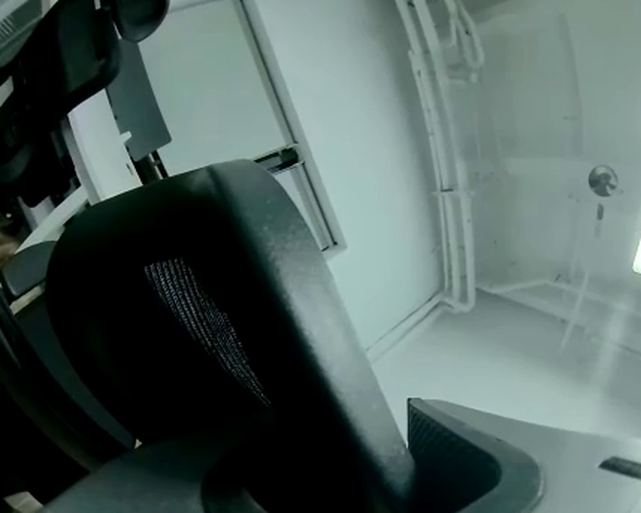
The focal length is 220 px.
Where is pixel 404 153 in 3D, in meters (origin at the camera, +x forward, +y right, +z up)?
(1.815, 0.685, 0.912)

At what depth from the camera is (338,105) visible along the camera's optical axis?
4.952 ft

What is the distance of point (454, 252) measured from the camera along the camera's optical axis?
1.95m

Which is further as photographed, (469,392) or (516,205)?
(516,205)

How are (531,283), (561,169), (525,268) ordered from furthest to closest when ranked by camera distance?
(525,268)
(531,283)
(561,169)

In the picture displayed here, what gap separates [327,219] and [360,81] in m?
1.10

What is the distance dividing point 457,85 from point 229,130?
1674 millimetres

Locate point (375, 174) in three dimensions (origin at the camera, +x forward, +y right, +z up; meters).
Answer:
(1.738, 0.418, 0.661)

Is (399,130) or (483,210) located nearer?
(399,130)

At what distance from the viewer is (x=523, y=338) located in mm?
1642

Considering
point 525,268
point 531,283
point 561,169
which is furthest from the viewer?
point 525,268

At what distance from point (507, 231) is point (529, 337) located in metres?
1.21

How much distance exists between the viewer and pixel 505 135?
1581mm

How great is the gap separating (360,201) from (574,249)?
211.1 cm

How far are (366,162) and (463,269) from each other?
54.98 inches

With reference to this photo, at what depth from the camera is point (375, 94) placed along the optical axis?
1.60 m

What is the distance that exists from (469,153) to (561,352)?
2.16 m

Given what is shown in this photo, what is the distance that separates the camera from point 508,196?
1.82 m

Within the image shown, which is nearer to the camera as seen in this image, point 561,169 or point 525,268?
point 561,169

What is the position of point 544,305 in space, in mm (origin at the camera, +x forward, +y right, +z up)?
(1688, 2421, -470)

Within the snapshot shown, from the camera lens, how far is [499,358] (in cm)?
160.8

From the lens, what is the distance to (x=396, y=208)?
6.183 ft

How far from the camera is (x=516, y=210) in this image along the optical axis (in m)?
1.80
